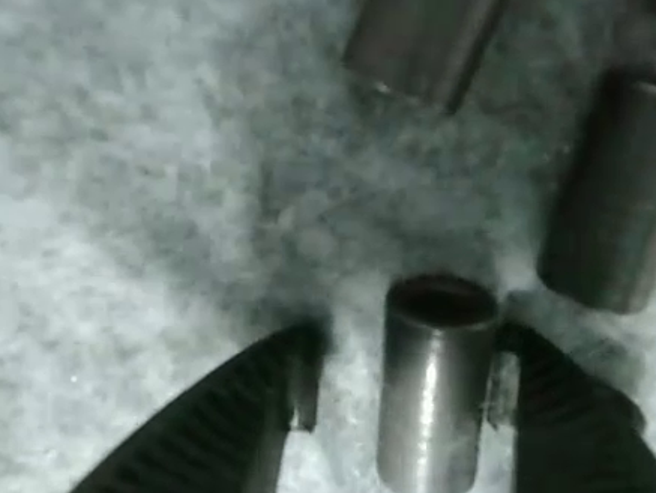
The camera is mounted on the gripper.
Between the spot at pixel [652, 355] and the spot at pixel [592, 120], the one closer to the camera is the spot at pixel [592, 120].
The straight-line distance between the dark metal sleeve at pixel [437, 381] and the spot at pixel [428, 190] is 3.3 centimetres.
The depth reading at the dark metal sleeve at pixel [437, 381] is 11.6 centimetres.
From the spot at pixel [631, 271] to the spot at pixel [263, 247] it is 6.3 centimetres.
